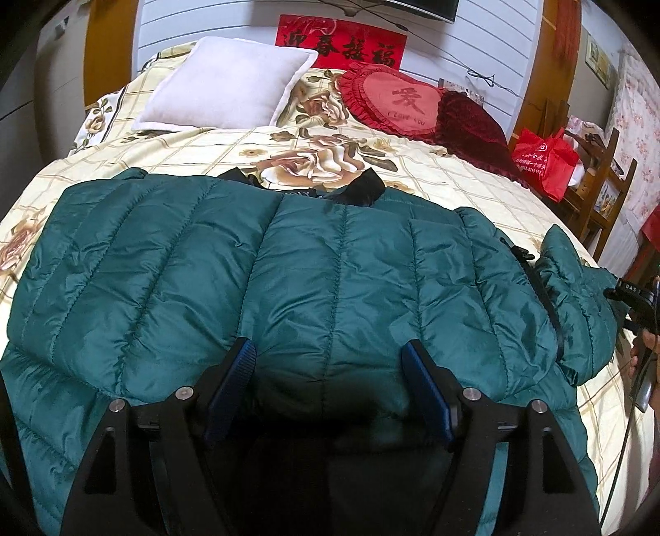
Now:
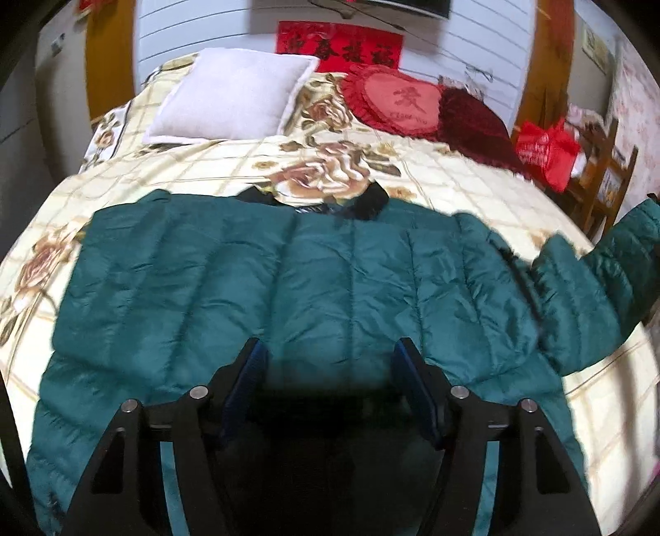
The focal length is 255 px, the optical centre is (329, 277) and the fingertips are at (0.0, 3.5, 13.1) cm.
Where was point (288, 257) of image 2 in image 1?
[265, 249]
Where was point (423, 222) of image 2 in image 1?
[422, 214]
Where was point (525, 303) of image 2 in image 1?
[543, 309]
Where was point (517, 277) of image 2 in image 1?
[533, 279]
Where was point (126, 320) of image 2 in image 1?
[74, 308]
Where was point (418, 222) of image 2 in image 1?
[417, 214]
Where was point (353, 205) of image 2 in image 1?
[345, 191]
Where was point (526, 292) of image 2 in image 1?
[542, 296]
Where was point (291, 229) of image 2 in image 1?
[271, 213]
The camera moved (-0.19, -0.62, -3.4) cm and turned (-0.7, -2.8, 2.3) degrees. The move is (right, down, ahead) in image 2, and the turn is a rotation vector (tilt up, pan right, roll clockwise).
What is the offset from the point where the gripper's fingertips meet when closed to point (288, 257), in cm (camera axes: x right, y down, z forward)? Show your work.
Same point in image 1: (265, 249)
Lens distortion: too large to triangulate
Depth by eye ≈ 16.8 cm
Right of the camera = (x - centre x) × depth / focal length = (288 - 329) × 16.8 / 255 = -2.7 cm
Down from the camera = (y - centre y) × depth / focal length = (257 - 277) × 16.8 / 255 = -1.3 cm
From the fingertips = (right, down, depth) - fingertips = (-2.7, -1.3, 16.8) - (0.0, 3.5, 13.1) = (-2.7, -4.8, 3.7) cm
Is that point where the fingertips would close? no
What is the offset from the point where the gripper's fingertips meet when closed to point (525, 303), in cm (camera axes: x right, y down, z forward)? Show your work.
Same point in image 1: (543, 309)
Lens distortion: too large to triangulate
Depth by eye ≈ 15.4 cm
Right of the camera ≈ 15.2 cm
Down from the camera ≈ 2.0 cm
From the fingertips = (right, down, depth) - fingertips = (15.2, 2.0, 15.4) - (0.0, 3.5, 13.1) = (15.2, -1.5, 2.3) cm
Is that point where the fingertips would close? no
